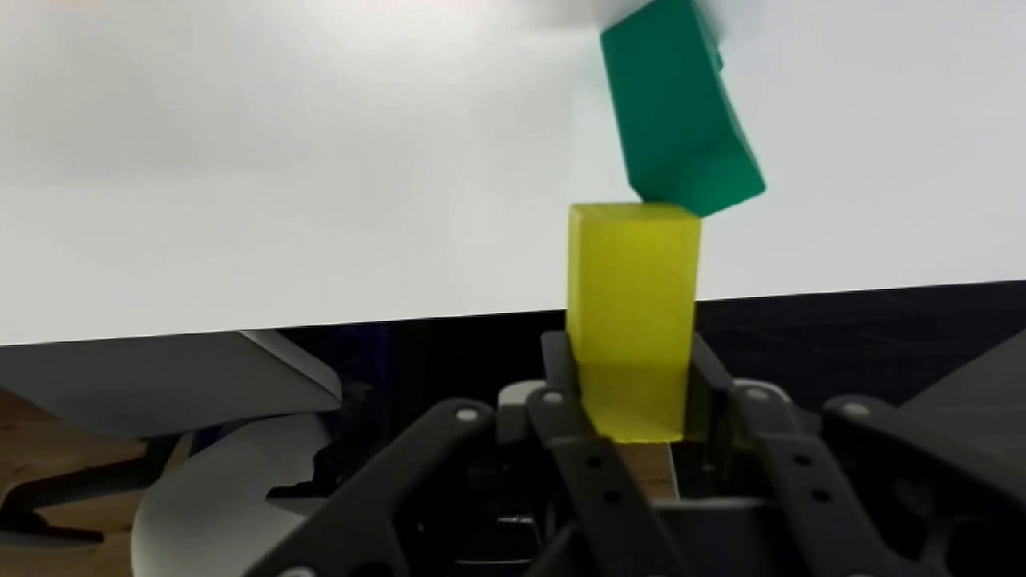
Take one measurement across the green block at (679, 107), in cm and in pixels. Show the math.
True span ≈ 3.0 cm
Opposite edges: (618, 129), (726, 91)
Span in the image = √((726 − 618)² + (129 − 91)²) = 114 px
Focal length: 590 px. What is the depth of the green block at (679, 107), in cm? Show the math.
Distance from the camera = focal length × true span ÷ span in the image = 590 × 3.0 ÷ 114 = 15.5 cm
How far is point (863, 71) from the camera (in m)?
0.208
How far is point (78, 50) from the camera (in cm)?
18.0
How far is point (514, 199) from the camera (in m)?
0.258
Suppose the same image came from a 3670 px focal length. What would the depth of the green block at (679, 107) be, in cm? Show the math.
Distance from the camera = focal length × true span ÷ span in the image = 3670 × 3.0 ÷ 114 = 96.6 cm
